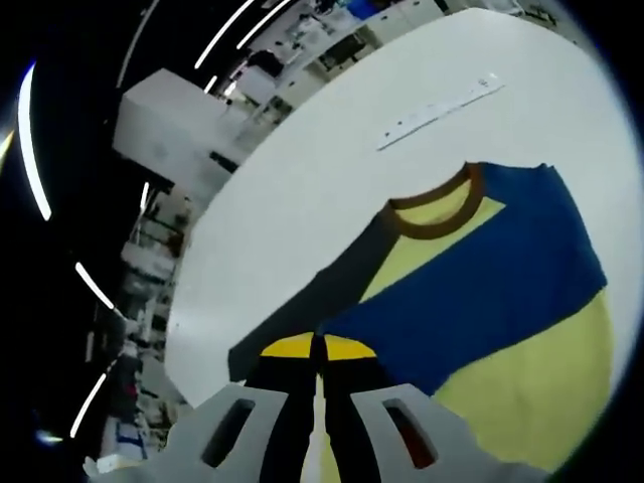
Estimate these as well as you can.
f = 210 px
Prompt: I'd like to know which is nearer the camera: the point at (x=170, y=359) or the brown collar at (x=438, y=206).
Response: brown collar at (x=438, y=206)

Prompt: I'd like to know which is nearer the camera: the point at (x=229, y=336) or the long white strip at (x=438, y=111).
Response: long white strip at (x=438, y=111)

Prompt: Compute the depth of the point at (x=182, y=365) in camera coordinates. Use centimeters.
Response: 69.6

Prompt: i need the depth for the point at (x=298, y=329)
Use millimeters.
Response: 312

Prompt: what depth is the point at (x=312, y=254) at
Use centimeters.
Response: 36.2

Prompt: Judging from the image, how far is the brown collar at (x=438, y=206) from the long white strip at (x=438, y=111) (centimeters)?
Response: 19.7

